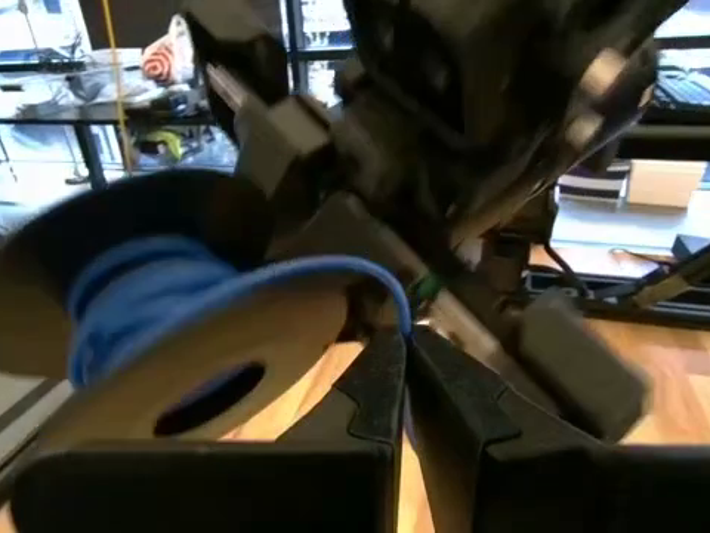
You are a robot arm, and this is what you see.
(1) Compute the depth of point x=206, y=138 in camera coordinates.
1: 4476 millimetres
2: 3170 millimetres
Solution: 2
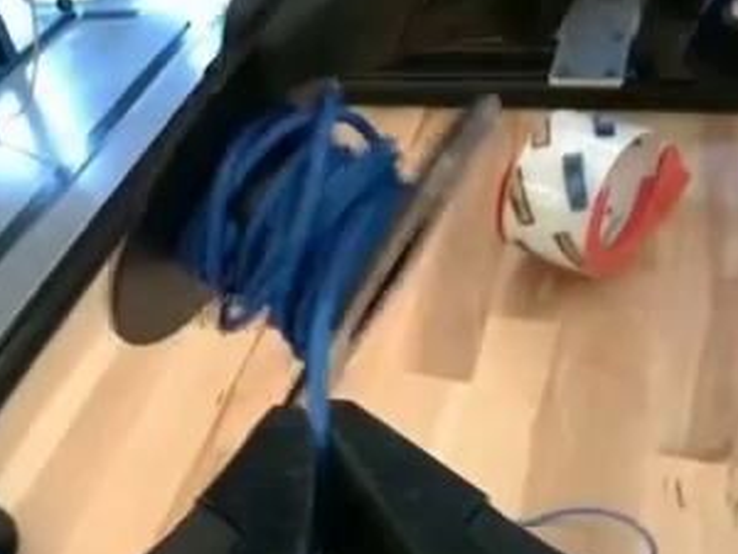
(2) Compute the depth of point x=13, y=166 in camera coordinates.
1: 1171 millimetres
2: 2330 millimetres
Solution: 2
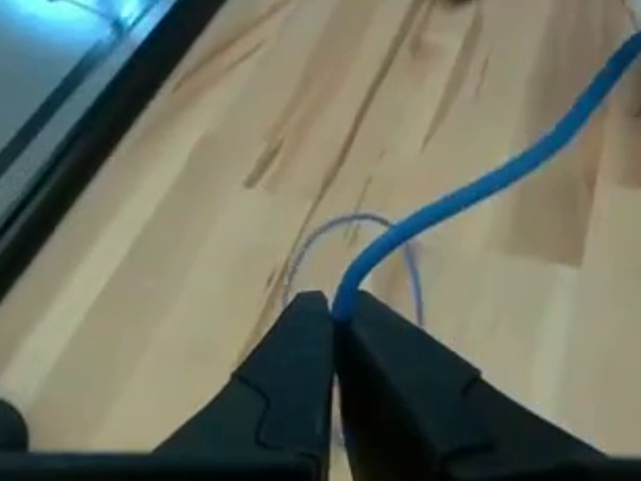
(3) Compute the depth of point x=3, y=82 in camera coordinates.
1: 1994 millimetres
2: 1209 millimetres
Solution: 1
